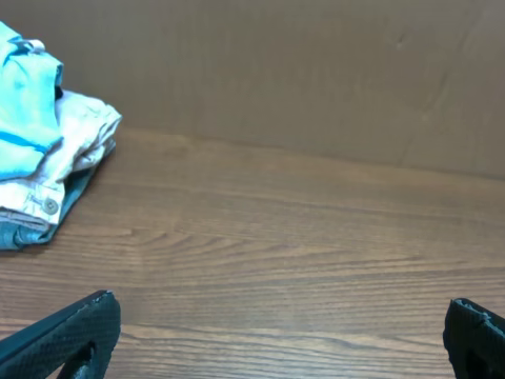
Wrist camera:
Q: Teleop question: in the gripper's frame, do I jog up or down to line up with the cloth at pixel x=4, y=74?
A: up
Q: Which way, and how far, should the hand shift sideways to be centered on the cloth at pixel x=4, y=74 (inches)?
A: 10.6 in left
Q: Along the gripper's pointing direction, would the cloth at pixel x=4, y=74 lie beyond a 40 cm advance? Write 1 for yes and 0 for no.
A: 0
